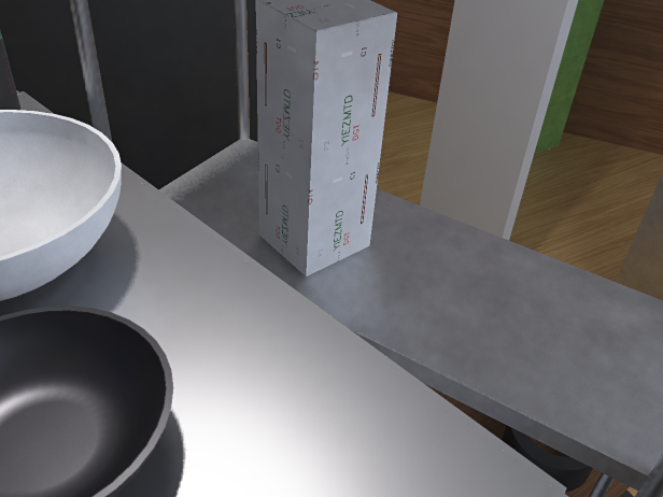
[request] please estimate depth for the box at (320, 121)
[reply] 461 millimetres.
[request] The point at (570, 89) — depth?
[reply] 2728 millimetres.
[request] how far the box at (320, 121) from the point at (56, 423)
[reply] 264 millimetres.
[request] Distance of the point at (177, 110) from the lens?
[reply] 971 millimetres.
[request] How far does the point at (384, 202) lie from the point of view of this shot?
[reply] 640 millimetres.
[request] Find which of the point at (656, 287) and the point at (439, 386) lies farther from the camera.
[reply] The point at (656, 287).
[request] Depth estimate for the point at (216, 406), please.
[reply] 308 millimetres.
